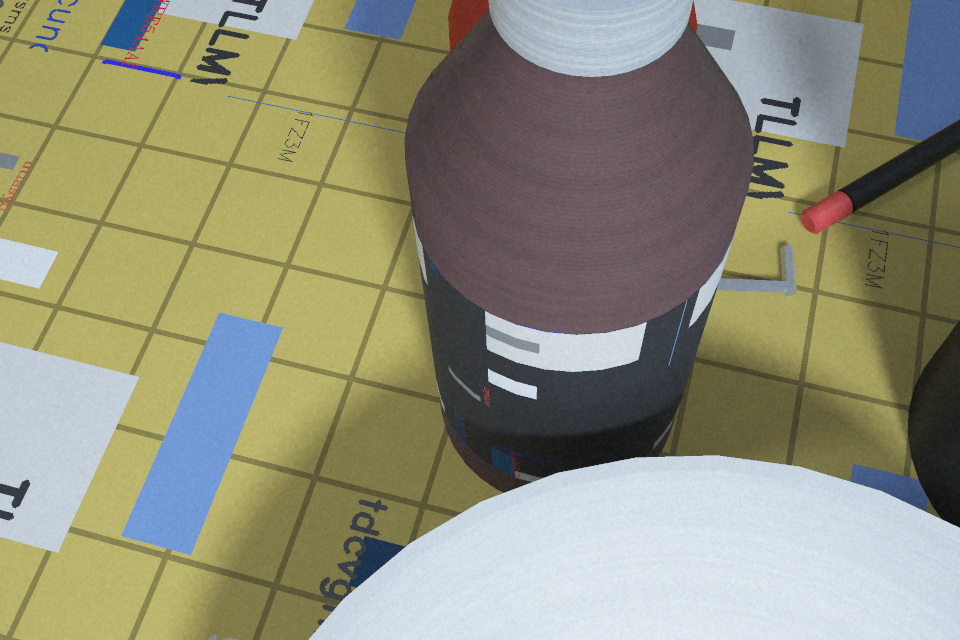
### Where along the depth axis is the hex key at [768, 285], counting from the camera? Tell me briefly.
Depth: 29.8 cm.

### Camera-wise, the point at [657, 244] or the point at [711, 43], which is closer? Answer in a sentence.
The point at [657, 244] is nearer the lens.

### Give the depth of the point at [613, 220] relative to the camera. Tell me briefly.
Roughly 17.3 cm.

### Tell me the distance from the viewpoint to the point at [479, 358]. Tell me briefly.
21.5 cm or so.

### Hey, which is nearer the camera, the point at [958, 343] or the point at [682, 325]? Tell me briefly.
Closer: the point at [682, 325]

### What's the depth to the point at [441, 227]? Answer in a sentence.
The point at [441, 227] sits about 18.5 cm away.

### Next, the distance between the hex key at [768, 285] and the point at [479, 358]. Tell me briefly.
About 11.5 cm apart.

